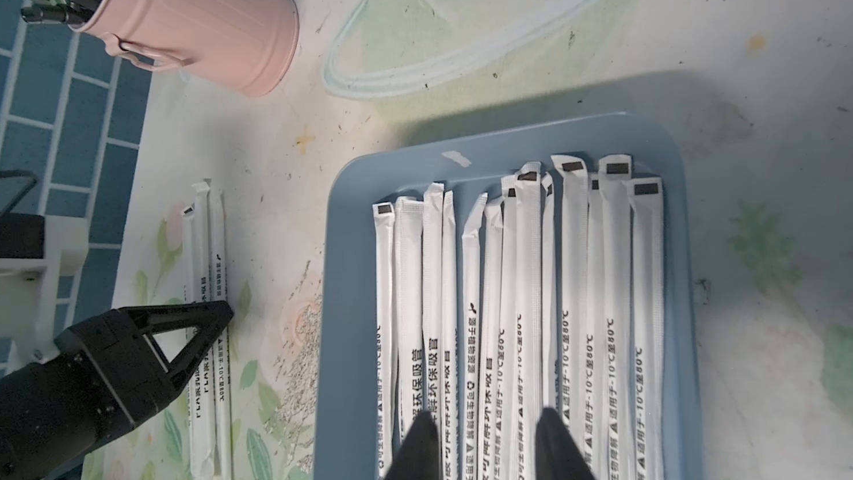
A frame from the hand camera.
Question: Can you see if the storage box seen at (347, 298) is left of the fingertips?
Answer: Yes.

Question: how far ahead along the gripper direction is the storage box seen at (347, 298)
I need it in cm.
Answer: Approx. 11.9 centimetres.

